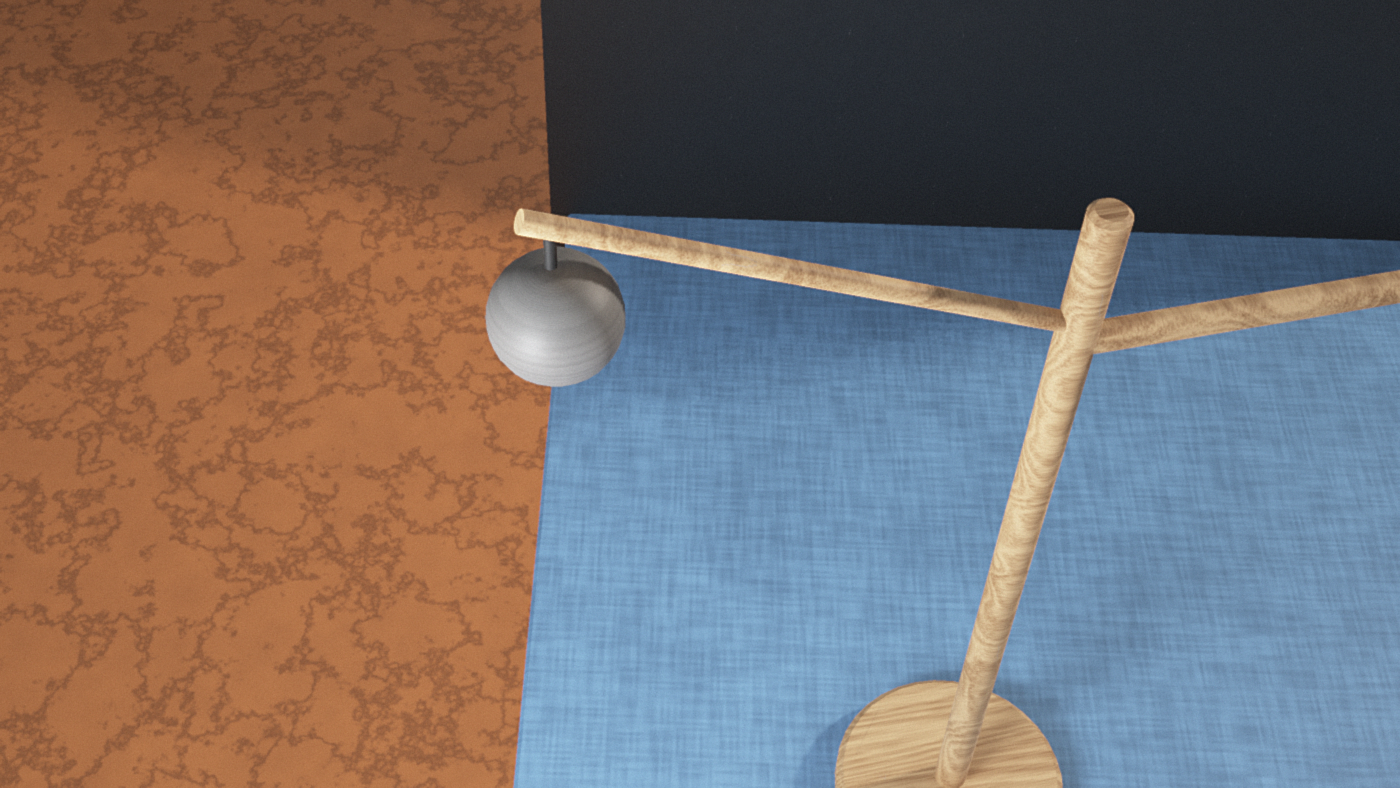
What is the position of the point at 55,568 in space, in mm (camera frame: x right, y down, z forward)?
(-696, 189, 1881)

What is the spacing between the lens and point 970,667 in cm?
70.2

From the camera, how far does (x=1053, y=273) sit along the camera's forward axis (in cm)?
100.6

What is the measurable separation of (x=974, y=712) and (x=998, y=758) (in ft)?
0.236

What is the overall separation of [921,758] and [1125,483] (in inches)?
8.26

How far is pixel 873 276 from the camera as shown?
1.692 feet

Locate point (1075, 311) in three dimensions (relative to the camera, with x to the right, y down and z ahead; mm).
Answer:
(117, -26, 541)

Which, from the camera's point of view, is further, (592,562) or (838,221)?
(838,221)

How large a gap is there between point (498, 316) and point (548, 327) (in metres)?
0.016

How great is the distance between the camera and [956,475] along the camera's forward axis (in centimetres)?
90.7

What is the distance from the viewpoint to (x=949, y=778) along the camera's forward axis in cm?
76.6

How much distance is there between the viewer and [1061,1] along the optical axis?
0.906 m

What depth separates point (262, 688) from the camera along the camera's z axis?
5.879 ft

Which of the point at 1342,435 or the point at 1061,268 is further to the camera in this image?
the point at 1061,268

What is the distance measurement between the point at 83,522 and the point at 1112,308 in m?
1.320

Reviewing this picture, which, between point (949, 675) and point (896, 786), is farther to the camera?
point (949, 675)

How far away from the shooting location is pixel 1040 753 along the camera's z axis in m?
0.786
